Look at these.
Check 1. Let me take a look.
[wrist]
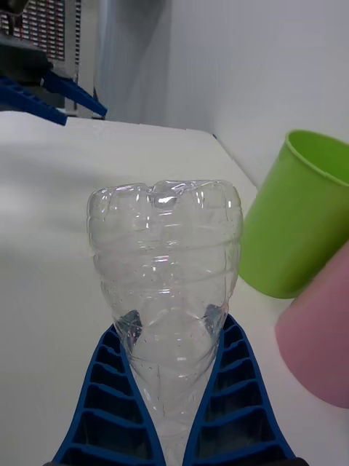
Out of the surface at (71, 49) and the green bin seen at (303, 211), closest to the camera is the green bin seen at (303, 211).
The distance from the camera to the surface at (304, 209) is 14.3 in.
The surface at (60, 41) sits 106.1 in from the camera.
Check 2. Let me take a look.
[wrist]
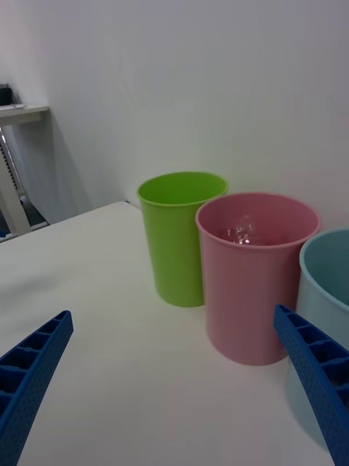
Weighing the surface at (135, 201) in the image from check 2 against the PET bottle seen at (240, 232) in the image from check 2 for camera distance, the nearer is the PET bottle seen at (240, 232) in the image from check 2.
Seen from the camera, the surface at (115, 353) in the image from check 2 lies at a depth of 19.0 in.
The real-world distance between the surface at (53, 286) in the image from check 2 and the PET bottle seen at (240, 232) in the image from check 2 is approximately 17.5 in.
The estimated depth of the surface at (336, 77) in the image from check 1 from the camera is 20.9 in.
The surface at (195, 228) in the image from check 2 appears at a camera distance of 18.4 in.
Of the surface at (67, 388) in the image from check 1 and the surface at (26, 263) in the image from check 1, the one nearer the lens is the surface at (67, 388) in the image from check 1.
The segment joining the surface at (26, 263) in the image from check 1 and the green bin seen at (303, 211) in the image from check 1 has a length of 15.1 in.
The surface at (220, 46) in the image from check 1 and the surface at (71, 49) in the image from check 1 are 84.0 in apart.
